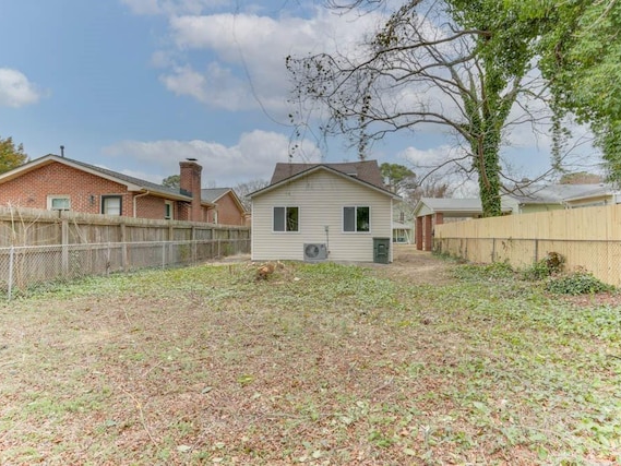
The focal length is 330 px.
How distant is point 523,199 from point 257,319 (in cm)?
1917

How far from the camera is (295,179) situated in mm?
14262

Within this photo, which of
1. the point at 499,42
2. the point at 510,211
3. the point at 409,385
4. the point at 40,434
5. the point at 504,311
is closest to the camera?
the point at 40,434

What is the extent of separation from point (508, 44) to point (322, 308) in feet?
30.3

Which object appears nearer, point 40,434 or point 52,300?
point 40,434

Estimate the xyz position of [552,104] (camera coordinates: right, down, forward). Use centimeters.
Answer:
(756, -402, 1065)

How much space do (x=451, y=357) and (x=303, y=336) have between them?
1.79 meters

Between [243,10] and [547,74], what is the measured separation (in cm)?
892

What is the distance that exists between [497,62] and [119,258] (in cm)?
1306

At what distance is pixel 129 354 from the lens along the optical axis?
12.6 feet

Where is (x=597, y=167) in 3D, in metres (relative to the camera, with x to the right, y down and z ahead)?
(9.15, -2.09, 10.91)

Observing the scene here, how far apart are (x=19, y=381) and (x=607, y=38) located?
1036 centimetres

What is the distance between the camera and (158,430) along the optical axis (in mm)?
2399

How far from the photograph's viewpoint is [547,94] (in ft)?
36.8

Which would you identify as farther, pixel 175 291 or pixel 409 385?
pixel 175 291

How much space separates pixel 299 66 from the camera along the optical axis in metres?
5.73

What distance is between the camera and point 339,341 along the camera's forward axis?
4268mm

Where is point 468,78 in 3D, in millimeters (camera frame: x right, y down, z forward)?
(6564, -6443, 14084)

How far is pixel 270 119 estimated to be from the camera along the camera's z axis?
17.5 ft

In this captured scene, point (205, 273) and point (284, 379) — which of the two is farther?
point (205, 273)

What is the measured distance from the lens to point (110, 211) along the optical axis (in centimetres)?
1446

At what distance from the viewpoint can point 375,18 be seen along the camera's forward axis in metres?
6.57

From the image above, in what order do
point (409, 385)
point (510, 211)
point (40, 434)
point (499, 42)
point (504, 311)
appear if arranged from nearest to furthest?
point (40, 434) < point (409, 385) < point (504, 311) < point (499, 42) < point (510, 211)
